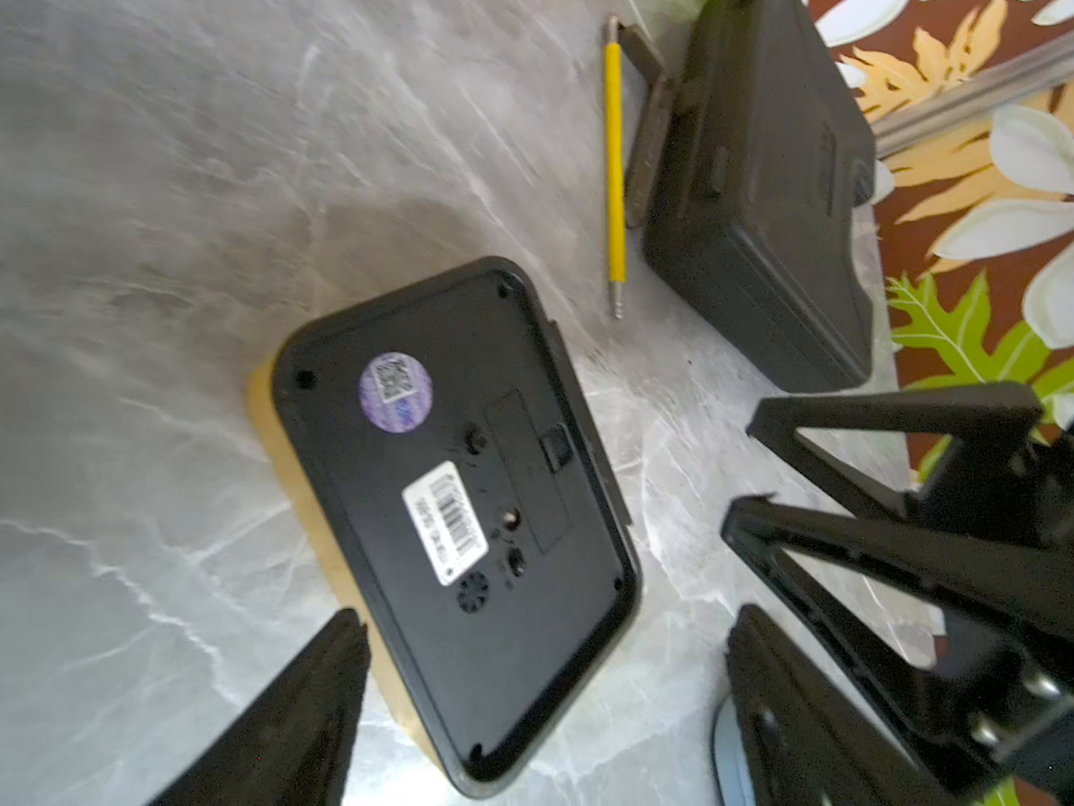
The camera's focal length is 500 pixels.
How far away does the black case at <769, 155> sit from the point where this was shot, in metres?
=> 0.289 metres or so.
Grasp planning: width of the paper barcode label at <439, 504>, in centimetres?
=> I'd put it at 1.9 centimetres.
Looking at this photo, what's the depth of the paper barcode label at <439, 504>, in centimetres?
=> Close to 15.9 centimetres.
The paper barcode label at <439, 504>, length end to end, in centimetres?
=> 3.2 centimetres, roughly.
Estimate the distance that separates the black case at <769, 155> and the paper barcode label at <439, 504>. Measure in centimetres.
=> 25.9 centimetres
